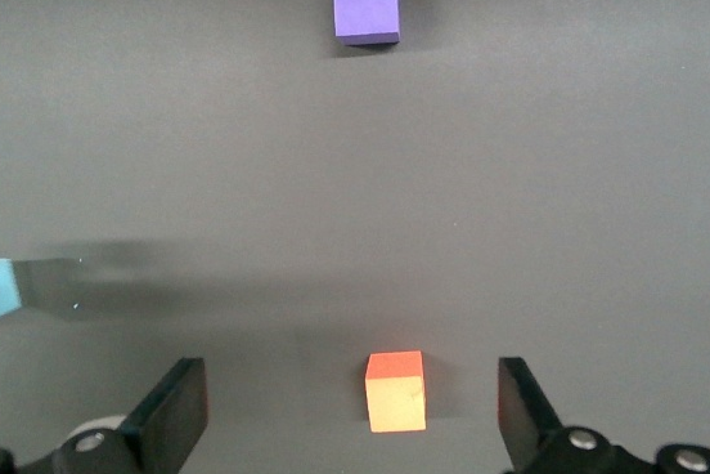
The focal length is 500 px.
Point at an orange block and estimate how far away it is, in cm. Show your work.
Position in the image: (395, 393)
Edge pixels: (392, 353), (397, 430)
Apparent size = sqrt((397 - 392)**2 + (430 - 353)**2) = 77 px
True size ~ 8.2 cm
Depth = focal length * true size / apparent size = 500 * 8.2 / 77 = 53.2 cm
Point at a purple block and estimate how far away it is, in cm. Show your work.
Position in the image: (367, 17)
Edge pixels: (335, 8), (398, 5)
Apparent size = sqrt((398 - 335)**2 + (8 - 5)**2) = 63 px
True size ~ 6.1 cm
Depth = focal length * true size / apparent size = 500 * 6.1 / 63 = 48.4 cm
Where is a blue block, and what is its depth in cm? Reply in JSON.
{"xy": [4, 300], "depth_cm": 54.6}
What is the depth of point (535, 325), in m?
0.568
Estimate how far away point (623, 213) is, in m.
0.542
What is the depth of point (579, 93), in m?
0.528
